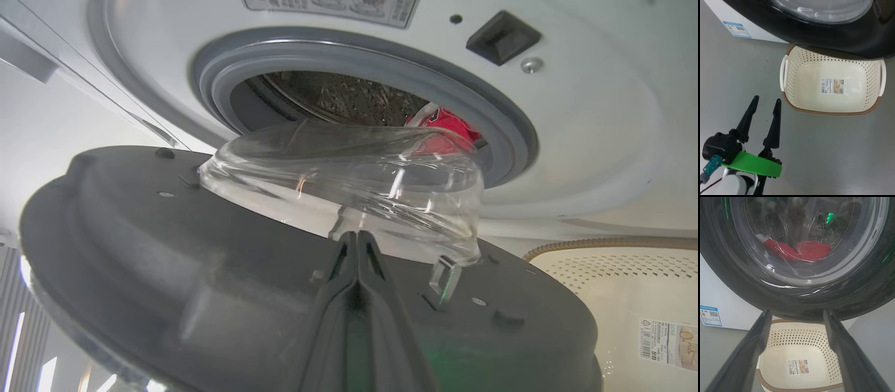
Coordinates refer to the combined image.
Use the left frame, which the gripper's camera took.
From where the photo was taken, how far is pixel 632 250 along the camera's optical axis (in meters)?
0.33

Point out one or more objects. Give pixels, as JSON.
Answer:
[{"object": "steel drum", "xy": [338, 95]}, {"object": "glass bowl", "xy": [354, 173]}, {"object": "grey seal", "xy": [381, 59]}]

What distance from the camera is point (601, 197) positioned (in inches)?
10.41

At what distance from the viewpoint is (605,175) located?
0.23 metres

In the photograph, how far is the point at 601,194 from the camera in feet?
0.85

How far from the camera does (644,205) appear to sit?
0.812 ft

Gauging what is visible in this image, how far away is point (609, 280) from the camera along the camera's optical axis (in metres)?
0.38

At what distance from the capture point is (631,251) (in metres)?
0.33

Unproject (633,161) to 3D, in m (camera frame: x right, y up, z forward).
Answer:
(0.219, 0.045, 0.196)

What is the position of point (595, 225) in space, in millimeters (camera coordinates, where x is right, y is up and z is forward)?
(315, -8, 331)

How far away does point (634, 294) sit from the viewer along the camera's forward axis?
37.9 cm
